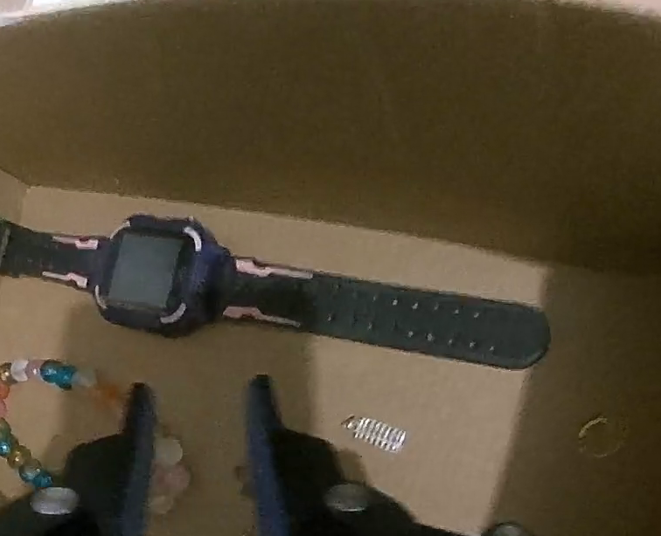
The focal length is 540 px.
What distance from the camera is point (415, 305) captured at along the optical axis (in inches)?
6.56

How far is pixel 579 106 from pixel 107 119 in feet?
0.396

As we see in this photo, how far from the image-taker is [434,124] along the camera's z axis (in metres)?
0.107

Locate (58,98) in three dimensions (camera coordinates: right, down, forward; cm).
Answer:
(-7.4, -4.9, 13.1)

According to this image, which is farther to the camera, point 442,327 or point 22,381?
point 22,381

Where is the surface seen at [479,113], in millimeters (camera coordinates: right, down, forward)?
(30, -29, 99)

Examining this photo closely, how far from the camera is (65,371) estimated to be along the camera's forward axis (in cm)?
18.7

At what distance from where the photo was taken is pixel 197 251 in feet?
0.581

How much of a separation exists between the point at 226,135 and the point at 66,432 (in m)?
0.135

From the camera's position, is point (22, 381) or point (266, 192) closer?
point (266, 192)

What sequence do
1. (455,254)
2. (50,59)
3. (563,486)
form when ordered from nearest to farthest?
(50,59) → (563,486) → (455,254)

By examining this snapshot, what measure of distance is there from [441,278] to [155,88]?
0.335 feet

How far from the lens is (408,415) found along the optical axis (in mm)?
161

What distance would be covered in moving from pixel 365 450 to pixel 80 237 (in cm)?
13.9

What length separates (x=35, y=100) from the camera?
13.5cm

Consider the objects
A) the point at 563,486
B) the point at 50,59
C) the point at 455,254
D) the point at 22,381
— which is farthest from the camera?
the point at 22,381

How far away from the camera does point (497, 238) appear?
0.157 meters

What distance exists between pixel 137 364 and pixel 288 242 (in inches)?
2.82

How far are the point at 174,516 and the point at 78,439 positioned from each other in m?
0.050

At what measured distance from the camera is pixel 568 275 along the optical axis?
0.521ft

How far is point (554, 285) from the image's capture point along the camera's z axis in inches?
6.26

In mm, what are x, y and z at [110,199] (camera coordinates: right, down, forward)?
(-91, -29, 210)

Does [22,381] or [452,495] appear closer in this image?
[452,495]
